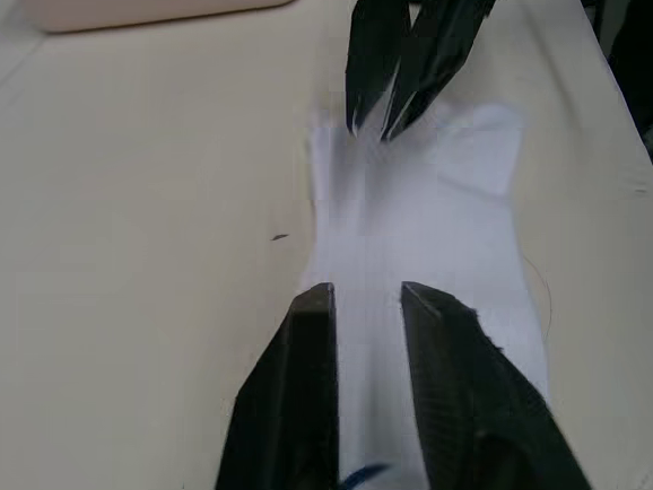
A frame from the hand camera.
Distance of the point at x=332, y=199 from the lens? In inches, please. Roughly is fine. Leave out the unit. 8
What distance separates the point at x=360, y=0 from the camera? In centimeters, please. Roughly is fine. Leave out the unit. 17
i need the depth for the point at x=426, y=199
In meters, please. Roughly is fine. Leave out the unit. 0.19
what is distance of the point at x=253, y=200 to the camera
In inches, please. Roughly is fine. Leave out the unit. 8
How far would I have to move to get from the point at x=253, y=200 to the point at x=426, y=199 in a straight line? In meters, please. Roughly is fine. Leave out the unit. 0.08
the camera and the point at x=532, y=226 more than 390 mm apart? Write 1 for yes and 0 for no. 0
